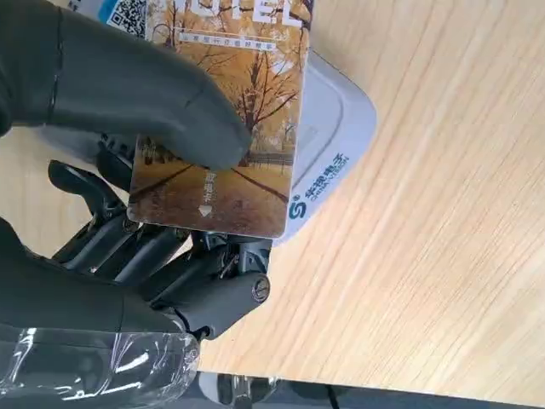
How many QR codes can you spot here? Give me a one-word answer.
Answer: One
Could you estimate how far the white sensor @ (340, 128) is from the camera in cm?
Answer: Approximately 15.2 cm.
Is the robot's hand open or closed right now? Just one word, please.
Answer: Closed
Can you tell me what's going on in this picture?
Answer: Black robotic hands are at a light wooden table, with a card showing an autumn scene held over a pale device with rounded corners.
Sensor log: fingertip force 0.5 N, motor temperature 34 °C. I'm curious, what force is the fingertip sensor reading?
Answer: The fingertip force sensor is reading 0.5 N.
